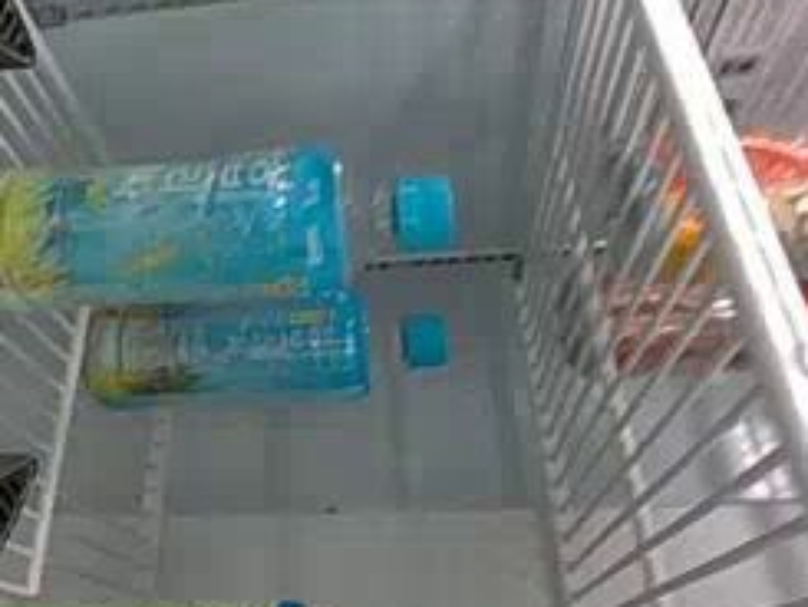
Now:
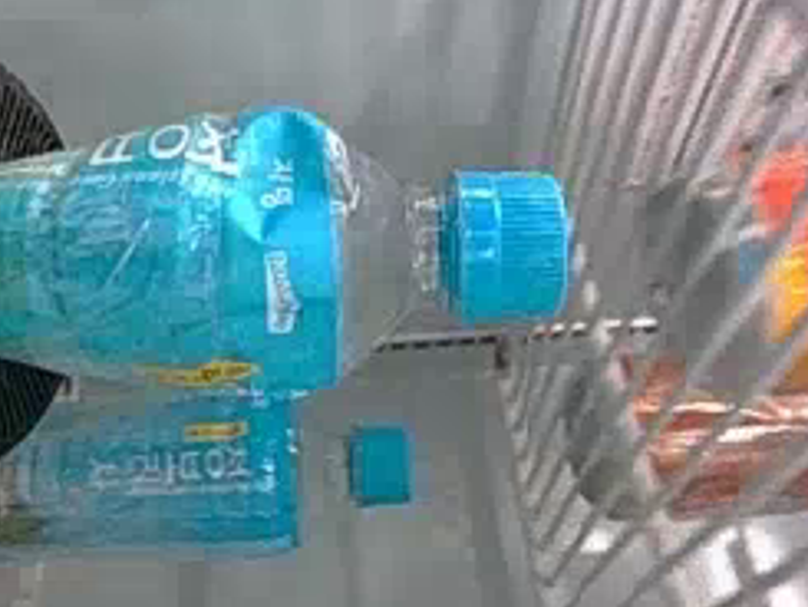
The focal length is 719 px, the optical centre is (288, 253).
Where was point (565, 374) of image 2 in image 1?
[558, 281]
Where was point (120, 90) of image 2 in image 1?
[237, 76]
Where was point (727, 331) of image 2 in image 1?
[636, 247]
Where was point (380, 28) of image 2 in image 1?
[428, 31]
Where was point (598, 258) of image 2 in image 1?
[581, 194]
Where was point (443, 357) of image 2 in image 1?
[473, 270]
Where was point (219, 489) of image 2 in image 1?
[317, 354]
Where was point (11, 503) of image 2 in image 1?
[175, 364]
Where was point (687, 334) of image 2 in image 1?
[621, 249]
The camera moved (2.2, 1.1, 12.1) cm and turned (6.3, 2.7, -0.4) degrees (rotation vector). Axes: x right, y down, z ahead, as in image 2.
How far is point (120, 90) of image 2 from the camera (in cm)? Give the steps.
In image 1: (237, 76)
Lens distortion: small
Corrected for the turn = (237, 76) rotated by (-6.3, -2.7, 0.4) degrees = (205, 157)
Shift in x = 205 - 120 = 85 px
Pixels from centre = 205 - 288 = -83 px
Depth = (focal length · move right - pixels from centre · move ahead) / shift = (719 · 2.2 - (-83) · 12.1) / 85 = (1581.8 - (-1004.3)) / 85 = 2586.1 / 85 = 30.4 cm
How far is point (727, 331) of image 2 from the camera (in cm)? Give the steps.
In image 1: (636, 247)
Lens distortion: small
Corrected for the turn = (636, 247) rotated by (-6.3, -2.7, 0.4) degrees = (597, 328)
Shift in x = 597 - 727 = -130 px
Pixels from centre = 597 - 288 = 309 px
Depth = (focal length · move right - pixels from centre · move ahead) / shift = (719 · 2.2 - 309 · 12.1) / (-130) = (1581.8 - 3738.9) / (-130) = -2157.1 / (-130) = 16.6 cm
